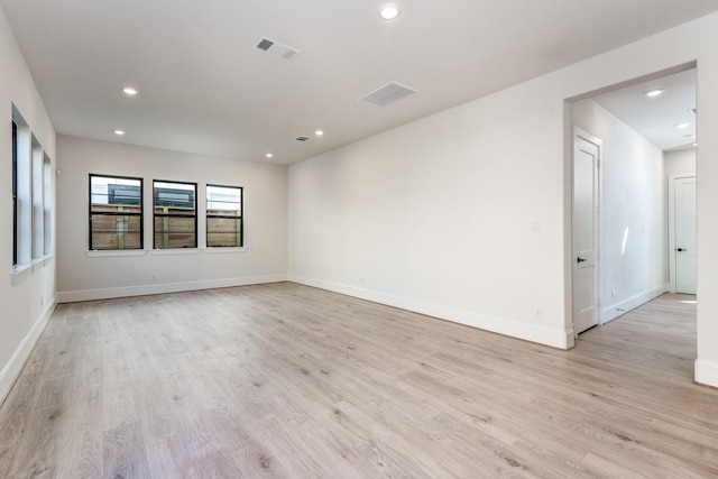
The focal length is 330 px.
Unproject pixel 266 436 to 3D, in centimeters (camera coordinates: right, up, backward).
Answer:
(-55, -117, -195)

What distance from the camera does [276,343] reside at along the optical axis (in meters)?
3.61

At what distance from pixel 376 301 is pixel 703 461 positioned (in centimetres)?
429

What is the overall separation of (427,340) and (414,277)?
1.45 meters

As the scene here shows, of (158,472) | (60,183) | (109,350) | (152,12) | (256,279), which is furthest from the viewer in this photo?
(256,279)

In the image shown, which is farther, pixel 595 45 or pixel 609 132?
pixel 609 132

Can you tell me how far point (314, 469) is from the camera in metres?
1.67

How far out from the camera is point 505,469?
5.49ft

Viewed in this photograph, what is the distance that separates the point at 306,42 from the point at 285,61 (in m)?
0.43

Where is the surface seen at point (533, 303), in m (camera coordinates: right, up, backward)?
(1.93, -0.71, -3.66)

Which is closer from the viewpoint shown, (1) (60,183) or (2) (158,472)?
(2) (158,472)

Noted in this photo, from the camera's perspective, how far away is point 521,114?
147 inches

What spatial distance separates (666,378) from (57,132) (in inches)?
342

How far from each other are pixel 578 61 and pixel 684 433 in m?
3.18

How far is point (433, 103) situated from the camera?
431cm

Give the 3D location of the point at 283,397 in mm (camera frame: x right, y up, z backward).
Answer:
(-556, -1161, -2428)

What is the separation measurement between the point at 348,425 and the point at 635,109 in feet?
17.4

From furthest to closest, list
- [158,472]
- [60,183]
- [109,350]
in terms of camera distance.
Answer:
[60,183], [109,350], [158,472]

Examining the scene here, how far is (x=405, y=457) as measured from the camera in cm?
177

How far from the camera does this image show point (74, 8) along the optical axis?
2.49m

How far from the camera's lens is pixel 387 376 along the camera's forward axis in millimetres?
2791

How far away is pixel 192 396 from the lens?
245cm

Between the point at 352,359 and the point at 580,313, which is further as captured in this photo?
the point at 580,313
